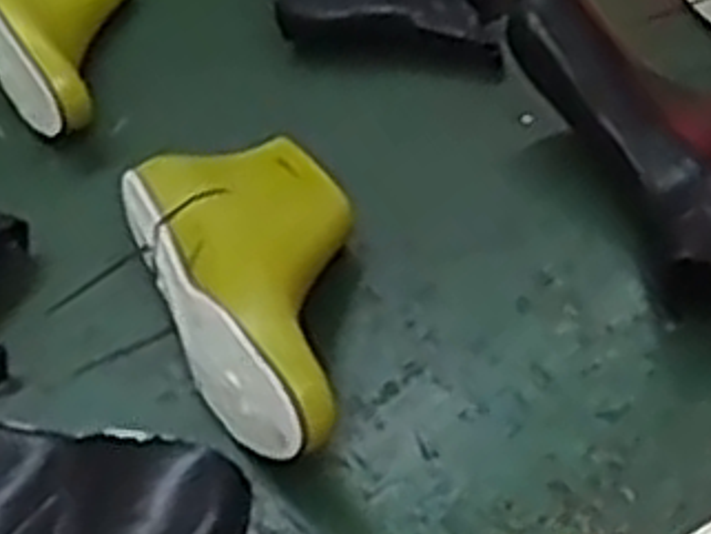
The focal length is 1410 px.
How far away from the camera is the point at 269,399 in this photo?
0.682 m

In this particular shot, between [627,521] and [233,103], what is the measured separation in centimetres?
39.0

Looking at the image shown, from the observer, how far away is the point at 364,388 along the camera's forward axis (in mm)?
747

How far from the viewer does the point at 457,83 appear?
0.914 m

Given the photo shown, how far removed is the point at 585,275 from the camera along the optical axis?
78.4cm

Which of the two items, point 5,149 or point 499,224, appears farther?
point 5,149

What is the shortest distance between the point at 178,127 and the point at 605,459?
0.366 meters

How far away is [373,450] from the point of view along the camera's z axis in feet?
2.361

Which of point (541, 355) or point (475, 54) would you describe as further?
point (475, 54)

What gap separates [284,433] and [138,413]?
12.6 cm

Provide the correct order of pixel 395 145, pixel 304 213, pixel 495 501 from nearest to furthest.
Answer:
pixel 495 501 < pixel 304 213 < pixel 395 145

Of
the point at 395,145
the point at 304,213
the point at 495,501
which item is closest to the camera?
the point at 495,501

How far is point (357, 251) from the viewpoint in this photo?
811 mm

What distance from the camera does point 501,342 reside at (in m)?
0.757

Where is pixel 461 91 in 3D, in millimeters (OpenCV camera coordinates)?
(69, -114, 912)

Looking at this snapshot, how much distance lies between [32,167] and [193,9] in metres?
0.158

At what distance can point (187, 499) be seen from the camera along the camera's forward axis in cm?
62.1

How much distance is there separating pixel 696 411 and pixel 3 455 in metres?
0.341

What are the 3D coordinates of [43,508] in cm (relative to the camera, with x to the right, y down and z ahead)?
(-14.0, 10.9, 66.1)

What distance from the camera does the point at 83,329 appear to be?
0.820 meters

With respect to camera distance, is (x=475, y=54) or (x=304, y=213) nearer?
(x=304, y=213)

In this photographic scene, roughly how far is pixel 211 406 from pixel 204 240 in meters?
0.089

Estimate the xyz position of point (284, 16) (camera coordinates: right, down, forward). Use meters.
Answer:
(-0.047, -0.167, 0.946)
